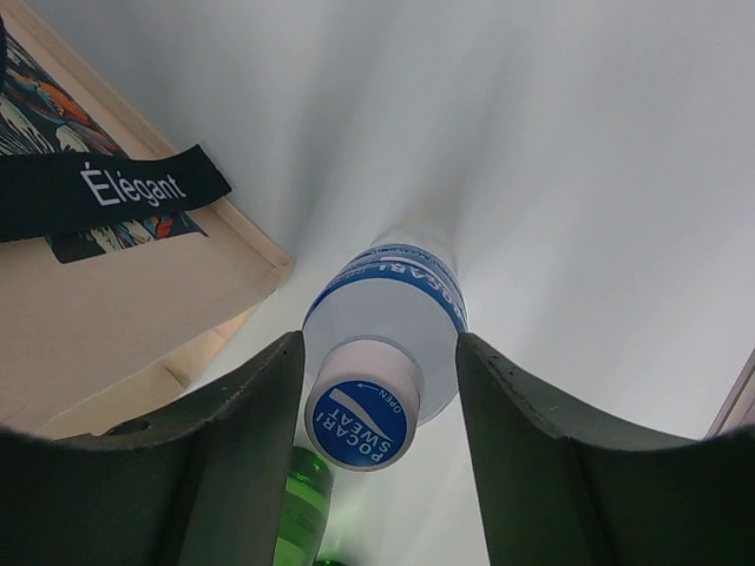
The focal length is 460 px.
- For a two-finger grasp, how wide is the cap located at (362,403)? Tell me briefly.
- About 2.8 cm.
